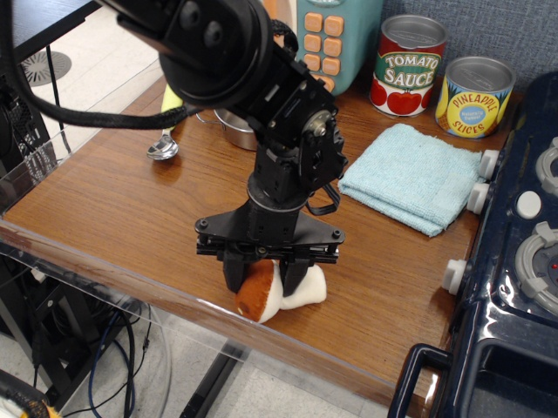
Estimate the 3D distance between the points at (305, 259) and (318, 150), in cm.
10.8
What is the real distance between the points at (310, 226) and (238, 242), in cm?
5.1
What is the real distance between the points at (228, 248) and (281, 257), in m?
0.039
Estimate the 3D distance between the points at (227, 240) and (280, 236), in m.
0.040
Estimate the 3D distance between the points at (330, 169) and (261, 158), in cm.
4.1
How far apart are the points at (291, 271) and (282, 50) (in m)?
0.185
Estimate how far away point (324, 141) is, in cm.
28.1
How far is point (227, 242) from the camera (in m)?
0.364
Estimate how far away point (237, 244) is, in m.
0.364
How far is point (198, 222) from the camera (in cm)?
35.8
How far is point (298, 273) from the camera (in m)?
0.376
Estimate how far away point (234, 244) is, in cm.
36.4
